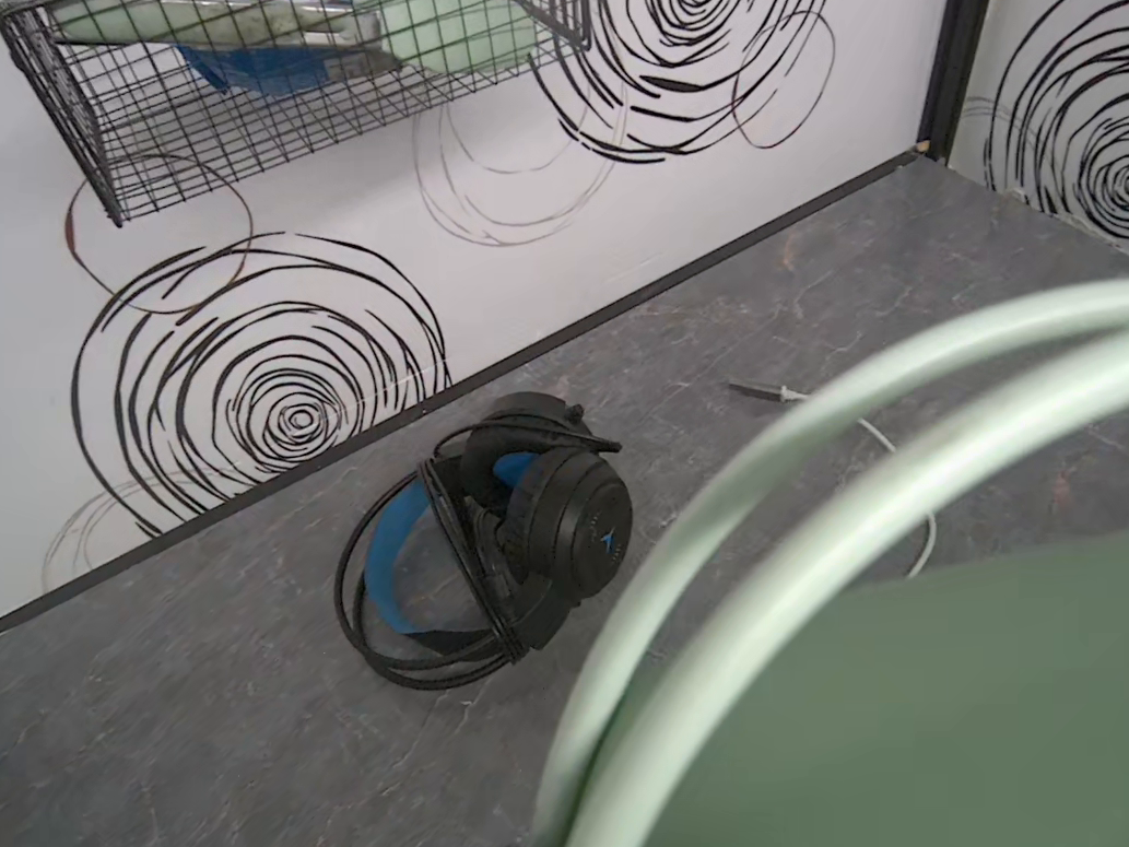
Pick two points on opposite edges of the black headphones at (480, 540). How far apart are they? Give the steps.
True size ≈ 15.7 cm
Endpoints: (415, 471), (560, 624)
Size in pixels = √((560 − 415)² + (624 − 471)²) = 211 px
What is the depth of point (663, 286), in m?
0.769
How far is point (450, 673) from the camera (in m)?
0.519
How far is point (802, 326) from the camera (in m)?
0.681
